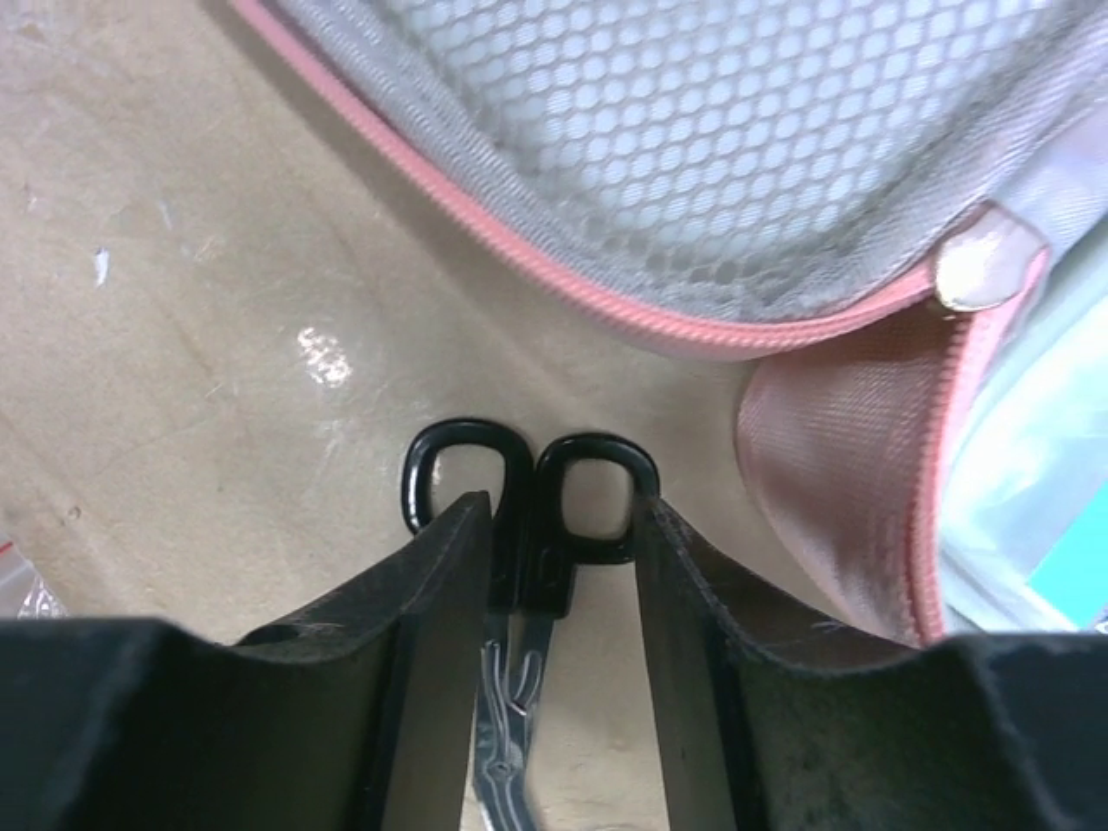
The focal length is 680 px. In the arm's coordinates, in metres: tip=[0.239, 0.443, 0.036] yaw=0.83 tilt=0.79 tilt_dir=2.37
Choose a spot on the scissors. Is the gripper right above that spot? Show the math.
Scissors: pixel (537, 553)
Where the gripper would land: (560, 491)
Gap right in the image ~ -0.006 m
Gap up in the image ~ -0.016 m
Image right, in the arm's axes = (cos(yaw), sin(yaw)) = (cos(0.83), sin(0.83)) = (0.675, 0.738)
Image up, in the arm's axes = (-sin(yaw), cos(yaw)) = (-0.738, 0.675)
Move = gap right * image right + gap up * image up = -0.006 * (0.675, 0.738) + (-0.016) * (-0.738, 0.675) = (0.008, -0.015) m
Goal = tip + move = (0.239, 0.443) + (0.008, -0.015) = (0.247, 0.428) m
Length of the move = sqrt(0.008**2 + (-0.015)**2) = 0.017 m
Lined up (within 0.02 m)? 0.017 < 0.02, so yes
